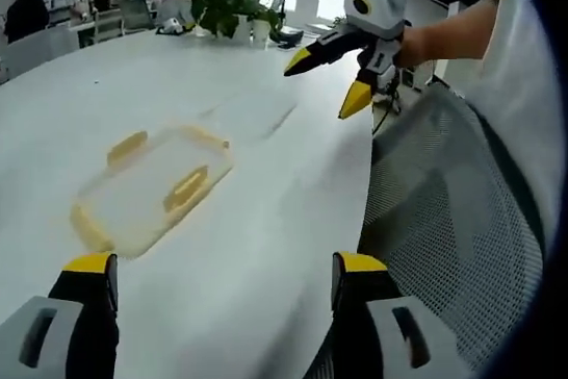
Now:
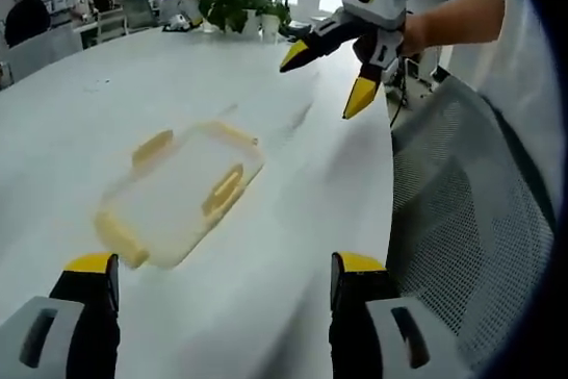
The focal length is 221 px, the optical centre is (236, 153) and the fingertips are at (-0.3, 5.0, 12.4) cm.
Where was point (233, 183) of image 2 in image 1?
[195, 184]
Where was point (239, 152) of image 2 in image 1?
[209, 154]
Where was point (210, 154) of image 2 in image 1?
[181, 155]
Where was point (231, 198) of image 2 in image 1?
[193, 198]
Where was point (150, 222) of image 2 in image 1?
[119, 217]
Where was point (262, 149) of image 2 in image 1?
[232, 152]
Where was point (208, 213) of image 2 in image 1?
[169, 210]
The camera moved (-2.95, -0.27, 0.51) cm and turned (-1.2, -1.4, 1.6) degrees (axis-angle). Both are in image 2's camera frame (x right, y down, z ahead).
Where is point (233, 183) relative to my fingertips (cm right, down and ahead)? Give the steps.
Same point in image 1: (195, 184)
Lens distortion: small
With the camera's turn undone = (195, 184) rotated by (1.2, 1.4, -1.6) degrees = (201, 180)
Parallax in x = 201 - 233 = -32 px
Pixels from centre = 201 - 236 = -35 px
Depth = (focal length · move right - pixels from centre · move ahead) / parallax = (221 · (-2.95) - (-35) · 0.51) / (-32) = (-651.95 - (-17.85)) / (-32) = -634.1 / (-32) = 19.8 cm
Right of the camera = (x - centre x) · depth / focal length = (233 - 236) · 19.8 / 221 = -0.3 cm
Down from the camera = (y - centre y) · depth / focal length = (183 - 153) · 19.8 / 221 = 2.7 cm
Offset = (right, down, depth) - fingertips = (-0.3, 2.7, 19.8) - (-0.3, 5.0, 12.4) = (0.0, -2.3, 7.4) cm
Would the fingertips close on that exact spot? no
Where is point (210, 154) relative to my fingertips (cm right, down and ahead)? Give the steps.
Same point in image 1: (181, 155)
Lens distortion: small
With the camera's turn undone = (181, 155) rotated by (1.2, 1.4, -1.6) degrees = (187, 152)
Parallax in x = 187 - 210 = -23 px
Pixels from centre = 187 - 236 = -49 px
Depth = (focal length · move right - pixels from centre · move ahead) / parallax = (221 · (-2.95) - (-49) · 0.51) / (-23) = (-651.95 - (-24.99)) / (-23) = -626.96 / (-23) = 27.3 cm
Right of the camera = (x - centre x) · depth / focal length = (210 - 236) · 27.3 / 221 = -3.2 cm
Down from the camera = (y - centre y) · depth / focal length = (154 - 153) · 27.3 / 221 = 0.1 cm
Offset = (right, down, depth) - fingertips = (-3.2, 0.1, 27.3) - (-0.3, 5.0, 12.4) = (-2.9, -4.9, 14.9) cm
Would the fingertips close on that exact spot? no
